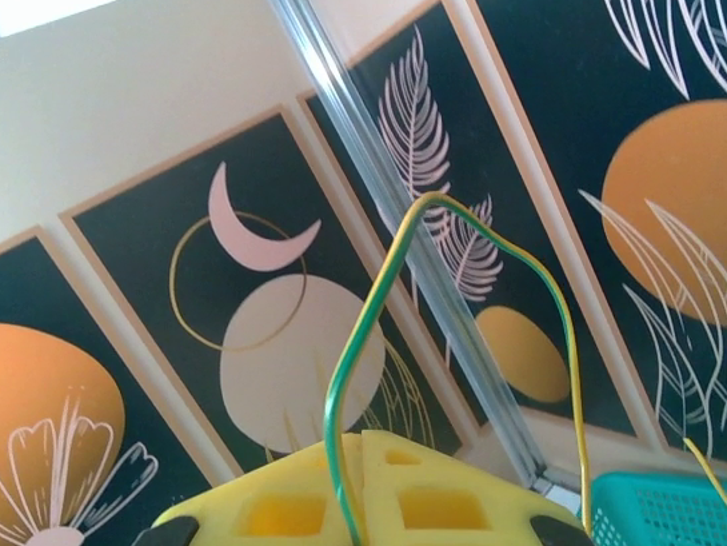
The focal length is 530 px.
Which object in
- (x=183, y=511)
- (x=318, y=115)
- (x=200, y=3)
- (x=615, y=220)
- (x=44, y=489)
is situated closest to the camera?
(x=183, y=511)

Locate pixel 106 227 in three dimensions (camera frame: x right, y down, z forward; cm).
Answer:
(-31.1, -5.5, 62.5)

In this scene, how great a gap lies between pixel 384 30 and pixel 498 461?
0.719m

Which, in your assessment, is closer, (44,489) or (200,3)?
(44,489)

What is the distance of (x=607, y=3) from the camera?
439 millimetres

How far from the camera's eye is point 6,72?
1.877ft

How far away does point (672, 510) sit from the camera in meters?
0.649

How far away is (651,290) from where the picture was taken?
56.6 cm

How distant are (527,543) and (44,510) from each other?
0.699 meters

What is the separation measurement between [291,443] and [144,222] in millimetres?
361

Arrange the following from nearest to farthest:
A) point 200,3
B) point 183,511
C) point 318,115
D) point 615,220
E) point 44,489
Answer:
1. point 183,511
2. point 615,220
3. point 44,489
4. point 200,3
5. point 318,115

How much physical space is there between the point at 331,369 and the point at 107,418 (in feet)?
0.994

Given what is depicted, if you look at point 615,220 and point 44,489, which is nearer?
point 615,220

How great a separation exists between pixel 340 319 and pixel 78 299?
1.151 feet

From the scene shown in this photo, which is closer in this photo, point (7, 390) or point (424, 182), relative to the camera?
point (7, 390)

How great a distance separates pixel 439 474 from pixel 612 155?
0.516m

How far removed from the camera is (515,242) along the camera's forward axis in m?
0.684

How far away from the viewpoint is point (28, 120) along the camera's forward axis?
584 millimetres

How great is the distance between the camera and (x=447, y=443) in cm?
87.6

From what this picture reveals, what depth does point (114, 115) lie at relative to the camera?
0.629 meters

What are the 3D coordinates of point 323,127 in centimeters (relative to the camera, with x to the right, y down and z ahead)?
(-5.9, -21.4, 77.0)

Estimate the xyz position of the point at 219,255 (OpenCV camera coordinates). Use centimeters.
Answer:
(-19.1, -2.3, 69.4)

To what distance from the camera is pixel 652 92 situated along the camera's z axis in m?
0.452
